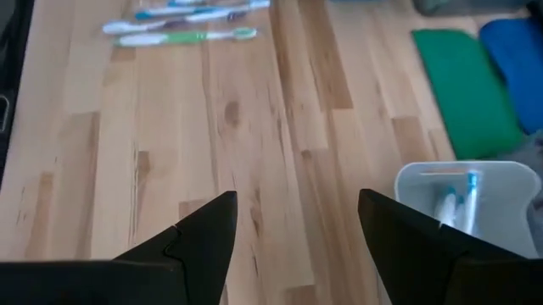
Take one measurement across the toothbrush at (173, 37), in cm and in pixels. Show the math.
True span ≈ 18.7 cm
Opposite edges: (115, 41), (256, 33)
Span in pixels = √((256 - 115)² + (41 - 33)²) = 141 px
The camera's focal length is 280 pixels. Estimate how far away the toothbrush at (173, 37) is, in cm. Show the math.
Distance = focal length · true span / span in pixels = 280 · 18.7 / 141 = 37.1 cm
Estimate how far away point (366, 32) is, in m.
0.394
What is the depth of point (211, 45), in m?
0.369
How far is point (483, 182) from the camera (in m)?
0.278
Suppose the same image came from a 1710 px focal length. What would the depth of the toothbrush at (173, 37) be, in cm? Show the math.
Distance = focal length · true span / span in pixels = 1710 · 18.7 / 141 = 226.8 cm
